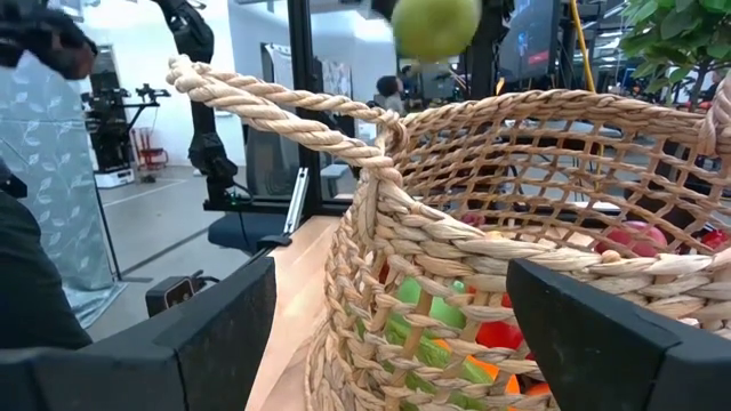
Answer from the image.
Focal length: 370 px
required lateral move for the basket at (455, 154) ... Right.
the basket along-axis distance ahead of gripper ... 25.5 cm.
